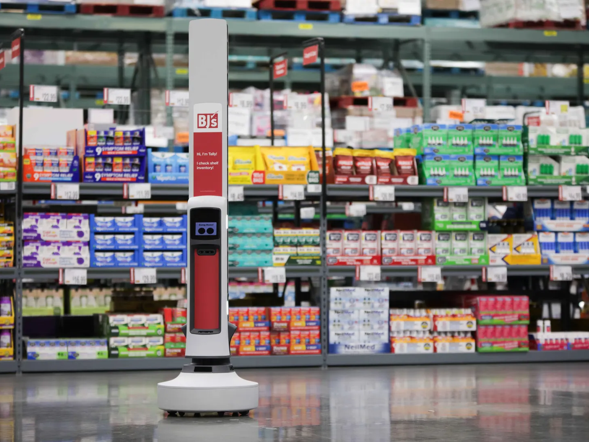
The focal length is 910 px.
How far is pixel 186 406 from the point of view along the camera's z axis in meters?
5.35

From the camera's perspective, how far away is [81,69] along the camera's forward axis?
12389mm

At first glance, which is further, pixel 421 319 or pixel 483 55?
pixel 483 55

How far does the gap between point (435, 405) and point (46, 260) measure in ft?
12.7

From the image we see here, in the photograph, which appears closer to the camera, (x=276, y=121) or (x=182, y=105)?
(x=182, y=105)

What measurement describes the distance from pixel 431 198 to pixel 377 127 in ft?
11.3

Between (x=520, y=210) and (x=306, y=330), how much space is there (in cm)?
264

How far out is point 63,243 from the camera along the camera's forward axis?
8.09 meters

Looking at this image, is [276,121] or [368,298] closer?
[368,298]

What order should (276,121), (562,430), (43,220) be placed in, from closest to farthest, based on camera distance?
(562,430)
(43,220)
(276,121)

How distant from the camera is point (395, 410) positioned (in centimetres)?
566

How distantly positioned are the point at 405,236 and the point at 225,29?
11.7 ft

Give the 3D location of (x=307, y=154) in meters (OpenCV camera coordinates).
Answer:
(0.12, -0.63, 8.56)

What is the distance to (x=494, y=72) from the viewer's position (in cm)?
1354

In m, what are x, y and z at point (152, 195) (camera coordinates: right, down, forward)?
(-1.30, -0.23, 8.32)

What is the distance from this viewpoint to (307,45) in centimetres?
888

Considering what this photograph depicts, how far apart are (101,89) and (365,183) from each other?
4.82 m

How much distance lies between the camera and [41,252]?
8.06 m

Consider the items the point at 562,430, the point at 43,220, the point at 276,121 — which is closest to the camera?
the point at 562,430

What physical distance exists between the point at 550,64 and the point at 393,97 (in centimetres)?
298

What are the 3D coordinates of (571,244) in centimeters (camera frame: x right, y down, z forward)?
(273, 23, 900)

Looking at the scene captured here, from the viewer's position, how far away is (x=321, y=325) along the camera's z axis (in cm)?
847

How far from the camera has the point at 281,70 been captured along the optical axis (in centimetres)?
903
